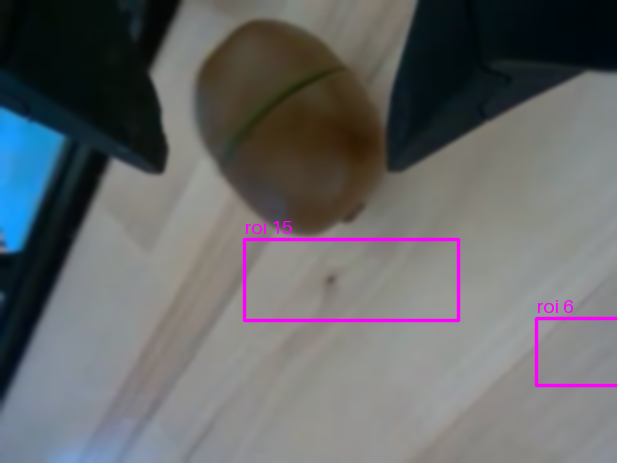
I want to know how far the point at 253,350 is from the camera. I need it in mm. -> 179
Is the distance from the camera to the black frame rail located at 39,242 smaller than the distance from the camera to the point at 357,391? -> no
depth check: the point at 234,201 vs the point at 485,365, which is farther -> point at 234,201
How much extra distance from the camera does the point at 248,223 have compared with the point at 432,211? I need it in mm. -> 35
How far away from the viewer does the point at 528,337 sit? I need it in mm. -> 129
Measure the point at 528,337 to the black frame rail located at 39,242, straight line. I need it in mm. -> 242
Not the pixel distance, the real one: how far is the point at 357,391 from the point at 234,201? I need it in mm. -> 90
